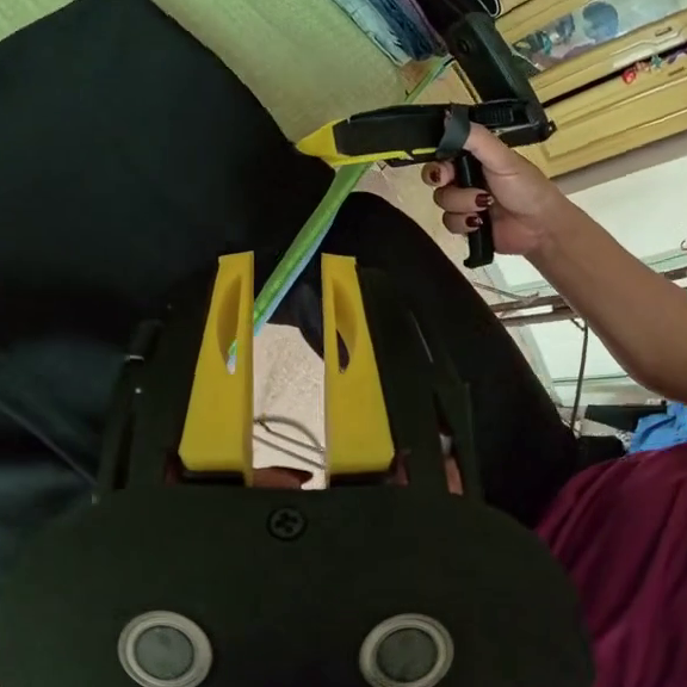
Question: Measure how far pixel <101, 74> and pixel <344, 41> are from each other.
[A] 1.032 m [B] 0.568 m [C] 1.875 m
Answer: [B]

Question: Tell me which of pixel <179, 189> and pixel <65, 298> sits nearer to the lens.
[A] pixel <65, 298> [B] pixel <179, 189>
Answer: [A]

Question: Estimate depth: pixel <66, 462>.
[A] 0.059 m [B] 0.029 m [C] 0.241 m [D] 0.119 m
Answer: [C]

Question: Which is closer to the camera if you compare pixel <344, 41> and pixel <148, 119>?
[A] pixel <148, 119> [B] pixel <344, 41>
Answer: [A]

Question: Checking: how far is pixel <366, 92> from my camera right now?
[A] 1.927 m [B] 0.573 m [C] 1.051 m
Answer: [B]

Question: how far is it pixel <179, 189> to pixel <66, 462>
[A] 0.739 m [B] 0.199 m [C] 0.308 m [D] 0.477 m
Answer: [C]

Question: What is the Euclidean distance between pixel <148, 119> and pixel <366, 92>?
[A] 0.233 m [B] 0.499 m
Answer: [B]

